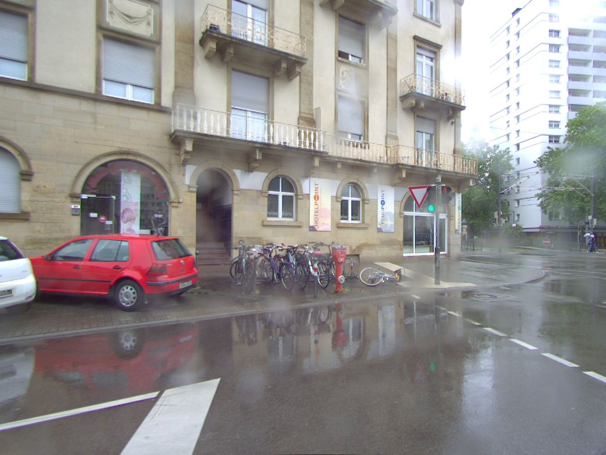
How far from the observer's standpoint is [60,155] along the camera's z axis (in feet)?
38.5

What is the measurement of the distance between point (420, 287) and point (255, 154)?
7.69 metres

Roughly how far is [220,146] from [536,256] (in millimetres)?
27600

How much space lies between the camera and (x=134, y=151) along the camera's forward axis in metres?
12.7

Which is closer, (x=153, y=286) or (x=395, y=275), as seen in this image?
(x=153, y=286)

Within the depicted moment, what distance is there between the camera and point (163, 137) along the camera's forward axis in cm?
1321

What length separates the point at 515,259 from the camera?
30.4 m

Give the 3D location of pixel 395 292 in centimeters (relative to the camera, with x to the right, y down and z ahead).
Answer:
(240, 162, 952)

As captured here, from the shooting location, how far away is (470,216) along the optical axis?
2942 inches

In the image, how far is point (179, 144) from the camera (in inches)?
518

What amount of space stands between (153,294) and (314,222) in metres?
9.62

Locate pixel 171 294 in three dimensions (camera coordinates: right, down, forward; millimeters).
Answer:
(-2848, 1401, 8222)

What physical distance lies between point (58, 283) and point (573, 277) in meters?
33.4

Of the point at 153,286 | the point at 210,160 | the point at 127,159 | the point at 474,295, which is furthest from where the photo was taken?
the point at 210,160

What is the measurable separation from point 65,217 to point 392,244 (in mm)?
13646

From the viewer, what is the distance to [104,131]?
12.3m

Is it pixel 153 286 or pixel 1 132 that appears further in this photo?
pixel 1 132

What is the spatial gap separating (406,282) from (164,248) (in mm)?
6945

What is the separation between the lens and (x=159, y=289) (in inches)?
299

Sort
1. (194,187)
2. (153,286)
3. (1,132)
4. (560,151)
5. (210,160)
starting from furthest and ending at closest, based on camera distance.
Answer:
(560,151) > (194,187) > (210,160) > (1,132) > (153,286)

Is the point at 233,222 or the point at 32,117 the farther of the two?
the point at 233,222

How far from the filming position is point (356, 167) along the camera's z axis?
1748 centimetres

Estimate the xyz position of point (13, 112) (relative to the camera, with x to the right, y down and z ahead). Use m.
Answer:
(-8.35, -3.18, 11.19)
